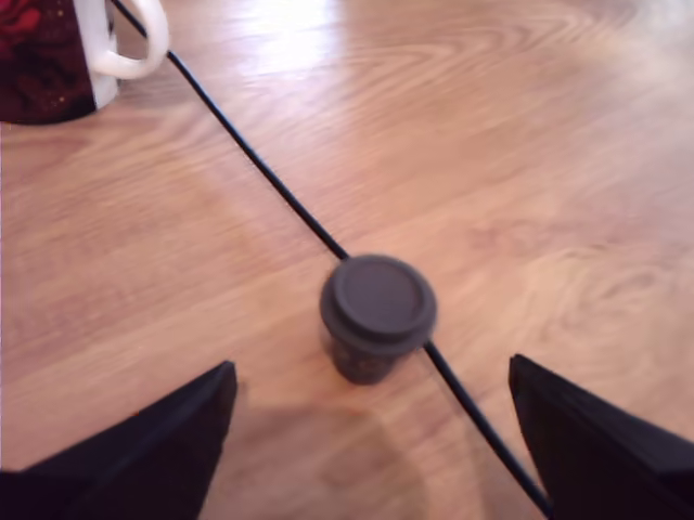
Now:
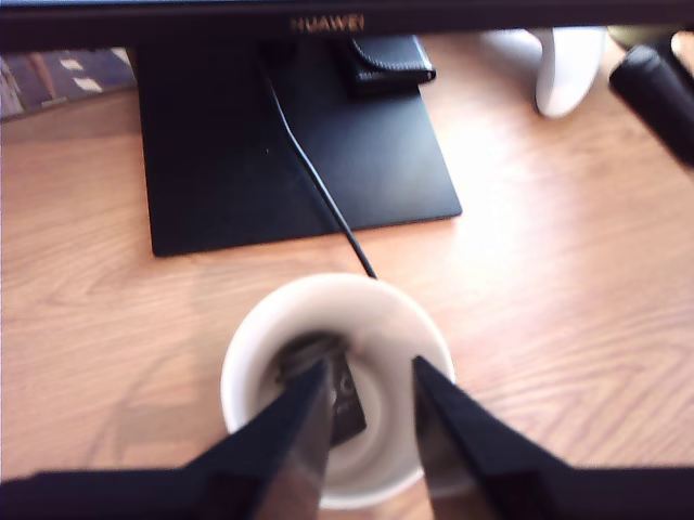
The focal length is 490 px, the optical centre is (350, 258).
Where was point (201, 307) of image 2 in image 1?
out of view
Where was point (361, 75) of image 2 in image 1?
out of view
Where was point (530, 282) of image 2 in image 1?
[277, 26]
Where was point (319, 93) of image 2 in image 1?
out of view
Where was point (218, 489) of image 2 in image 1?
on the gripper
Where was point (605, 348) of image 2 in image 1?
[346, 64]
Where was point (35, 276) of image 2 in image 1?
out of view
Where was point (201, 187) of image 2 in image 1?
out of view
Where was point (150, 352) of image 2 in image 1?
out of view
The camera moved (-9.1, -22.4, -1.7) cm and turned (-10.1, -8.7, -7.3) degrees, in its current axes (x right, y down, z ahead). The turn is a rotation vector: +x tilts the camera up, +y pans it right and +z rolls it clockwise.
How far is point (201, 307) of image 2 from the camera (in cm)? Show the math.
Match in image 1: out of view, so can't triangulate
Depth ~ 28.6 cm
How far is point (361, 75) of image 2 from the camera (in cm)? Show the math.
Match in image 1: out of view, so can't triangulate
Depth ~ 34.8 cm
